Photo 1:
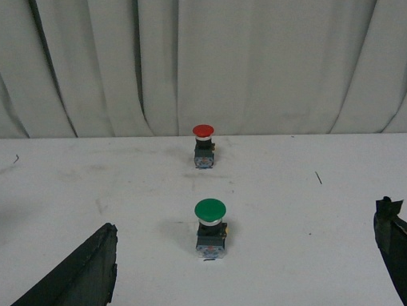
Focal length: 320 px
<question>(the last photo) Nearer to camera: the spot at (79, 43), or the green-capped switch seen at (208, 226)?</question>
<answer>the green-capped switch seen at (208, 226)</answer>
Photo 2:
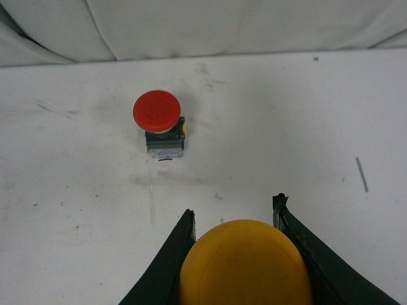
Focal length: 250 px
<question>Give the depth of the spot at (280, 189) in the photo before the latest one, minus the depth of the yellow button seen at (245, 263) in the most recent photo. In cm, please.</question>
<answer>47.2 cm</answer>
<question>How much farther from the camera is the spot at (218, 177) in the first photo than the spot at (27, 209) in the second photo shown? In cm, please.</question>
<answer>32.6 cm</answer>
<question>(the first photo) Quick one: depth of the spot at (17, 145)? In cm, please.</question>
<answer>about 70.0 cm</answer>
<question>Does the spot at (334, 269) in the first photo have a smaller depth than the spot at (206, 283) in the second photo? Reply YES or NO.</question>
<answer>NO</answer>
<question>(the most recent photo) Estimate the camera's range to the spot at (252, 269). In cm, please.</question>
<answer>about 6.6 cm</answer>
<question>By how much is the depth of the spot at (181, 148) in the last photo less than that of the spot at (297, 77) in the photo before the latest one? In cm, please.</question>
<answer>36.4 cm</answer>
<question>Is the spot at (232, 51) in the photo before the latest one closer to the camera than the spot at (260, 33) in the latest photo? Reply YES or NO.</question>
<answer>NO</answer>
